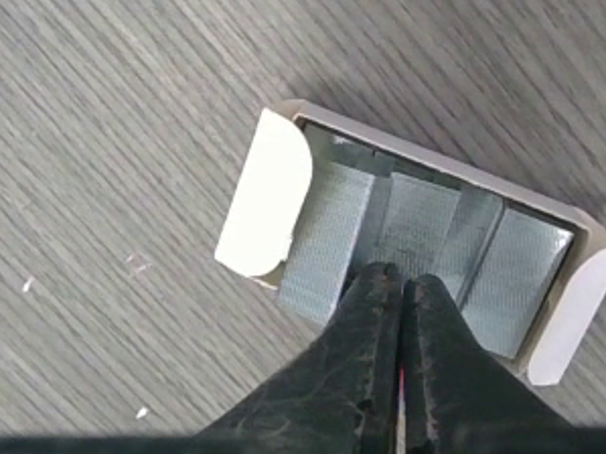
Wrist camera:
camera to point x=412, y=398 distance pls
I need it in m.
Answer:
0.092 m.
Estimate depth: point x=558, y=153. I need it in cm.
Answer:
15.2 cm.
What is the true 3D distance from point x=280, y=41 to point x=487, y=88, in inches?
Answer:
1.5 in.
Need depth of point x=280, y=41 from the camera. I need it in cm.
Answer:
15.4 cm.
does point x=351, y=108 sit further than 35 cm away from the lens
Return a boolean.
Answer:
False
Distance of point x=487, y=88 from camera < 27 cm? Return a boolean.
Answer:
True
